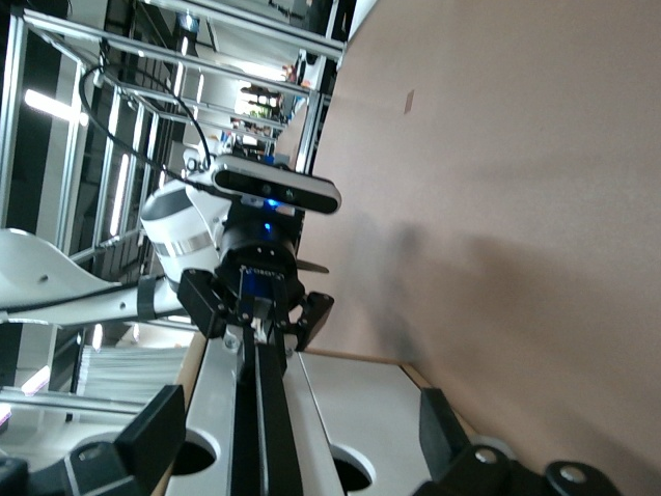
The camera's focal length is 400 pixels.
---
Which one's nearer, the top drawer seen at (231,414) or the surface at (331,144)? the top drawer seen at (231,414)
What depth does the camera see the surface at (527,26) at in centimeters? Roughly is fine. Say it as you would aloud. thirty-two centimetres
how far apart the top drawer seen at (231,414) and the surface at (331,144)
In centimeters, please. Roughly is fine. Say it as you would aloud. ninety centimetres
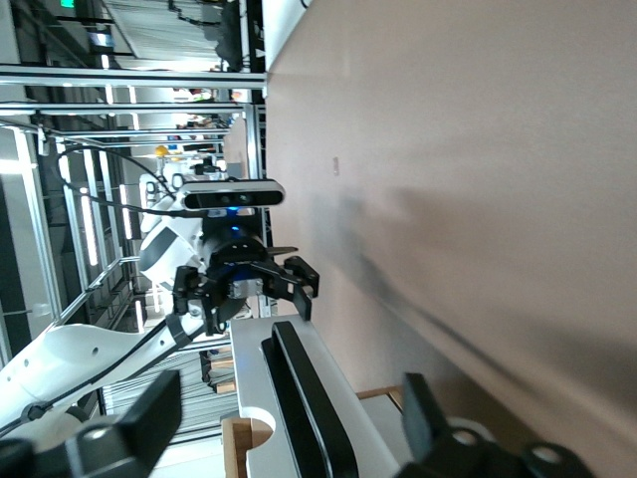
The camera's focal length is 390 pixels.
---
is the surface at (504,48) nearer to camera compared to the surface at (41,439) yep
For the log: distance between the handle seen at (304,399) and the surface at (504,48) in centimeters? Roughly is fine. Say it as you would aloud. twenty-seven centimetres
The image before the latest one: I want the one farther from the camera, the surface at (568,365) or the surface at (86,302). the surface at (86,302)
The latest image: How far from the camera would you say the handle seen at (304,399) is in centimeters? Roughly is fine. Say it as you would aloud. twenty-four centimetres
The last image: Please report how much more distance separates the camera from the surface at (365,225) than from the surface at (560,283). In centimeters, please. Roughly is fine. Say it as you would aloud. twenty-nine centimetres
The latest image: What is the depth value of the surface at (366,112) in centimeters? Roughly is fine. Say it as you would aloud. forty-nine centimetres
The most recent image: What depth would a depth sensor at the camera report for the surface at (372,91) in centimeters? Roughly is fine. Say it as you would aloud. forty-six centimetres
